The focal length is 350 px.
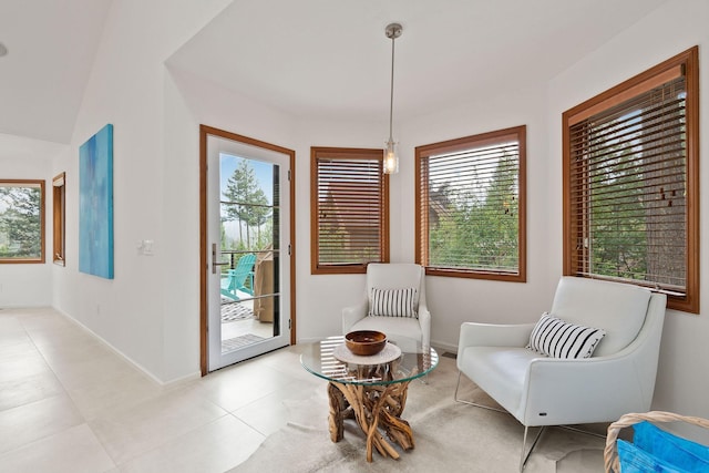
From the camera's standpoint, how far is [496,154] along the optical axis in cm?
323

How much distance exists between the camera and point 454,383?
268cm

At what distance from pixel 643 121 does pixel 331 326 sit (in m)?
3.03

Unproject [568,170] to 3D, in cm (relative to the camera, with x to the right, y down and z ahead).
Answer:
(165, -51, 269)

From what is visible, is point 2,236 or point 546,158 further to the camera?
point 2,236

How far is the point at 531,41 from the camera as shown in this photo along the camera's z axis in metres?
2.32

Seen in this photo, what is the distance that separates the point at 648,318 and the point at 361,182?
2653 millimetres

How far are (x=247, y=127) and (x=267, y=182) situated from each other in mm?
523

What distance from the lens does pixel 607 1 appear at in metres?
1.94

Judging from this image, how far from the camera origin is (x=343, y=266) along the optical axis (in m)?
3.74

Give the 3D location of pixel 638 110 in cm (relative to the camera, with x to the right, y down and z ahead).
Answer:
(177, -79, 218)

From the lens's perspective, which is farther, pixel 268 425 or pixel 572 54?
pixel 572 54

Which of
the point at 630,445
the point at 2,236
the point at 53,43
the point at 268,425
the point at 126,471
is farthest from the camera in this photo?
the point at 2,236

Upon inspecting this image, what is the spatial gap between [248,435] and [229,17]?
8.04 ft

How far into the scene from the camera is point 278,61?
2.59 m

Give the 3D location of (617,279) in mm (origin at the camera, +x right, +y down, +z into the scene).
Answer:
(1766, 290, 2346)

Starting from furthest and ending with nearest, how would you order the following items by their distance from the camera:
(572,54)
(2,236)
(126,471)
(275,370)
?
(2,236)
(275,370)
(572,54)
(126,471)

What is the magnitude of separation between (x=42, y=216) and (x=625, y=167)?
763 centimetres

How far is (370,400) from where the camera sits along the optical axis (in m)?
1.87

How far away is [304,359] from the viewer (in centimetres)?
199

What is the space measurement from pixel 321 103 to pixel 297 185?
845 millimetres

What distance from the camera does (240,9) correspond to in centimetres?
200
